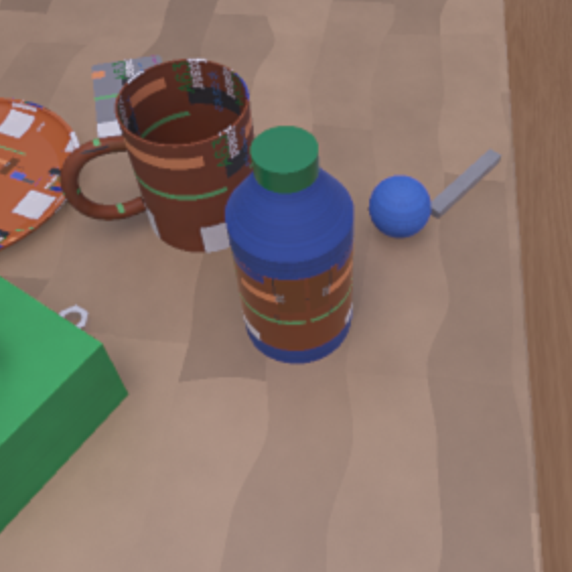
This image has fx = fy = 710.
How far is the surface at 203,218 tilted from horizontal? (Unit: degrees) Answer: 90 deg
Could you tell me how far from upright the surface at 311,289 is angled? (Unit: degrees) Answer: 0 deg
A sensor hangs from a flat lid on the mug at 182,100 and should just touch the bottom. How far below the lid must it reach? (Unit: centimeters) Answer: 8.8 centimetres
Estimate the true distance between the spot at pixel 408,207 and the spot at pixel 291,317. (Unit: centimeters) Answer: 11.2 centimetres
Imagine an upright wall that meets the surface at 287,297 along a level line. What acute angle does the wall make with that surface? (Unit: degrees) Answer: 0 deg
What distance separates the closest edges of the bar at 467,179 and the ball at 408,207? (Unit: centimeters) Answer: 0.7 centimetres
